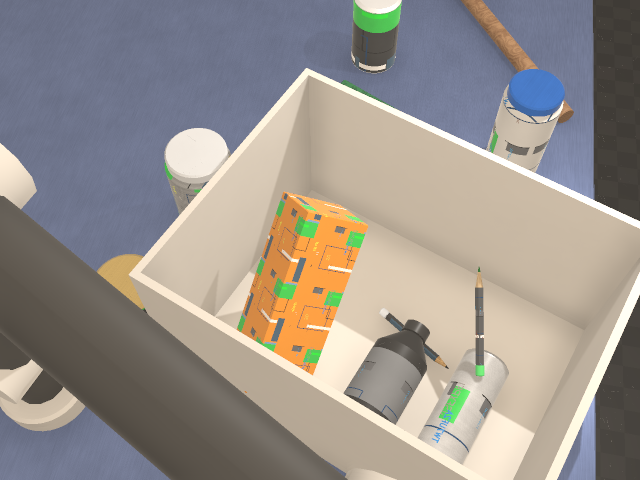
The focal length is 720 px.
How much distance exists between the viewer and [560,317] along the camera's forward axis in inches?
34.19

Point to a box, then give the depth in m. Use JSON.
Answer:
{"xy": [302, 278], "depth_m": 0.728}

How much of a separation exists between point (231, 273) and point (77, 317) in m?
0.48

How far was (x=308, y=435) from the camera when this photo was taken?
74.4 cm

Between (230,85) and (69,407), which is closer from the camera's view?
(69,407)

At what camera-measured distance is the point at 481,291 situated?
76.9cm

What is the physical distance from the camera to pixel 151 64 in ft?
3.58

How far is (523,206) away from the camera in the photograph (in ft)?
2.46

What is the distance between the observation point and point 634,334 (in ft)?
5.32

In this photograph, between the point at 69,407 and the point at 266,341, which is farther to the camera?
the point at 69,407

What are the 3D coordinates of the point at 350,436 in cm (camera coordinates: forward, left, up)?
(65.7, -2.8, -17.8)

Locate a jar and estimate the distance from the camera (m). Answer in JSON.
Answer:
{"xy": [527, 117], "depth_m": 0.862}

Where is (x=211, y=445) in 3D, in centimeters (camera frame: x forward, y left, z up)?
(35.8, 5.4, -10.2)

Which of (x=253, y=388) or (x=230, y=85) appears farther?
(x=230, y=85)

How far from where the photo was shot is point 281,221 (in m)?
0.75

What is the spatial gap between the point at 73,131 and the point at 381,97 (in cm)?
44.3

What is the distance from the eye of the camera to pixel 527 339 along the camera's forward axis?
2.806ft

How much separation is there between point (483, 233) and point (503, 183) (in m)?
0.10

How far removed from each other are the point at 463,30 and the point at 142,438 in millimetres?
923
